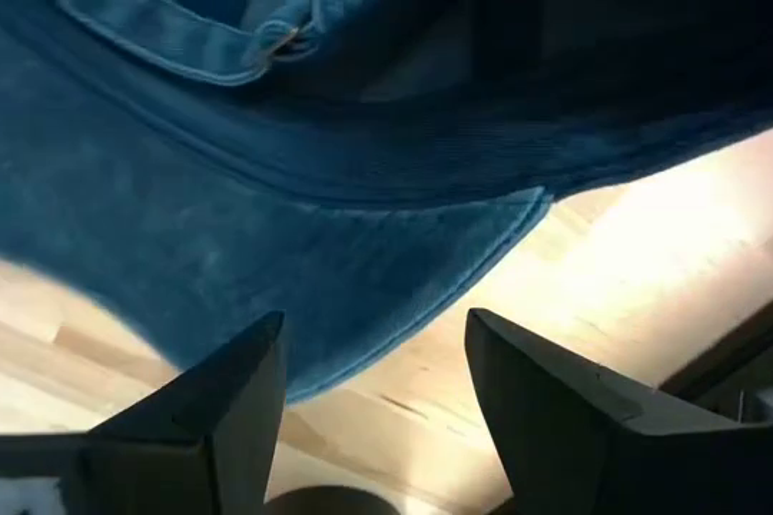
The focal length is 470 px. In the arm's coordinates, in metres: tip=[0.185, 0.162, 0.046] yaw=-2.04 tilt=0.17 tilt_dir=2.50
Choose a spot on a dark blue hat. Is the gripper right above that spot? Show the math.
Dark blue hat: at (234, 158)
Going straight down, the gripper lands at: (376, 217)
Error right in the picture ≈ -0.048 m
Error up in the picture ≈ 0.023 m
Picture right, in the arm's axes = (cos(yaw), sin(yaw)) = (cos(-2.04), sin(-2.04)) = (-0.452, -0.892)
Picture up, in the arm's axes = (-sin(yaw), cos(yaw)) = (0.892, -0.452)
Move = error right * picture right + error up * picture up = -0.048 * (-0.452, -0.892) + 0.023 * (0.892, -0.452) = (0.042, 0.032) m
New position = tip + move = (0.185, 0.162) + (0.042, 0.032) = (0.227, 0.194) m
Length of the move = sqrt(0.042^2 + 0.032^2) = 0.053 m
Lined up (within 0.02 m)? 0.053 >= 0.02, so no
